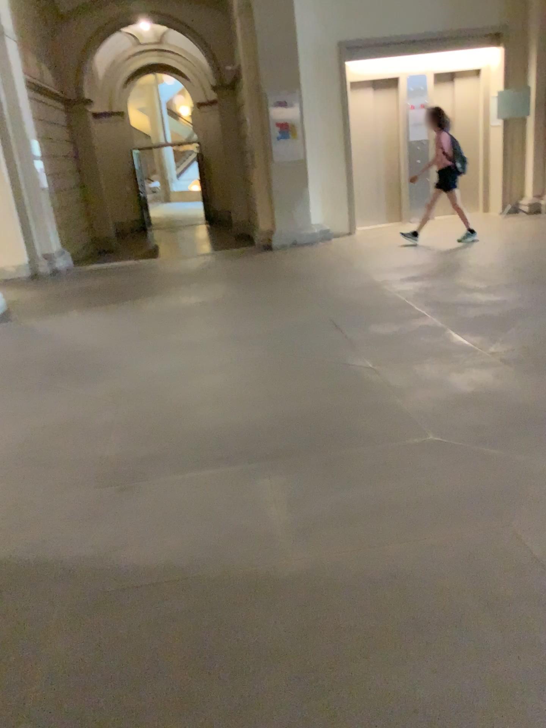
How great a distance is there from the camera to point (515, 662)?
1.62 meters

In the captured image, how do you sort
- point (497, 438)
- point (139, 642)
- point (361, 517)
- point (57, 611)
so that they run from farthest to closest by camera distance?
point (497, 438) > point (361, 517) > point (57, 611) > point (139, 642)

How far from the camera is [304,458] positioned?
9.27ft

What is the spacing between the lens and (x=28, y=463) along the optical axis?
303 cm

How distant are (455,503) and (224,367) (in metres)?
2.13

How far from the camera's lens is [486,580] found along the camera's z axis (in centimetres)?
192

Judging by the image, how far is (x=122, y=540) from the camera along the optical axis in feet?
7.64

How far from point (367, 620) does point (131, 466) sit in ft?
4.84

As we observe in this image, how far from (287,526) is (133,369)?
7.43 ft

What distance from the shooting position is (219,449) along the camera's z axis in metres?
3.00

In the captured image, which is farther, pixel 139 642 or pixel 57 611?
pixel 57 611

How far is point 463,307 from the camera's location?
4.85 metres

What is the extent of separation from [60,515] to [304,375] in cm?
177

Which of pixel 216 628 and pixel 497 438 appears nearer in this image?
pixel 216 628

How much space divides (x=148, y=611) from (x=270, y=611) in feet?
1.32

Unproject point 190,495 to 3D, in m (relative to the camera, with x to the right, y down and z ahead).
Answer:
(-0.35, 0.60, 2.61)

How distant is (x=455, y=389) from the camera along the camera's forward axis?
11.0 feet

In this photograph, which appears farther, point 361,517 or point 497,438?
point 497,438

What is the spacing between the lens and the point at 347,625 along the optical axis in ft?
5.93

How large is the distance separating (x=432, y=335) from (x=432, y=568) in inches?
98.7

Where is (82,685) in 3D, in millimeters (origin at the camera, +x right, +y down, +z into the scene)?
(-532, 926, 1696)

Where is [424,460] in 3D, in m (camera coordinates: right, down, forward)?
(0.67, 0.46, 2.66)

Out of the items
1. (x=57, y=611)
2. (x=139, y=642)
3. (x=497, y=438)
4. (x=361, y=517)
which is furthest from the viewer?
(x=497, y=438)
